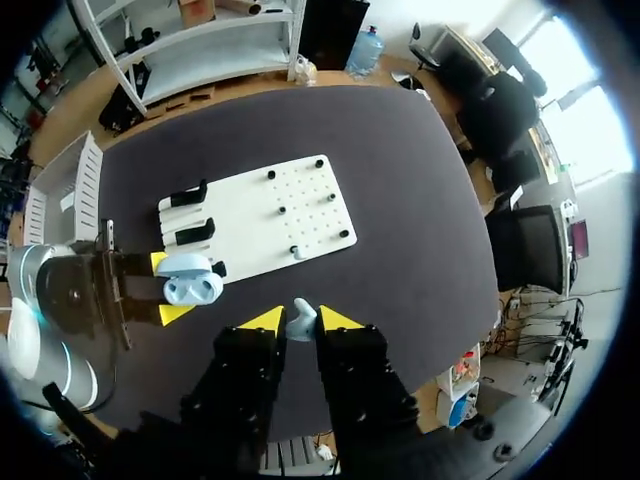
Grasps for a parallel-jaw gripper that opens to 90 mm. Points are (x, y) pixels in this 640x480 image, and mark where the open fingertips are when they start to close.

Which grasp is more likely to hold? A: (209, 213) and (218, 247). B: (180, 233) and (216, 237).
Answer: A

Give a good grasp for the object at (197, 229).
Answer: [[196, 221], [202, 249]]

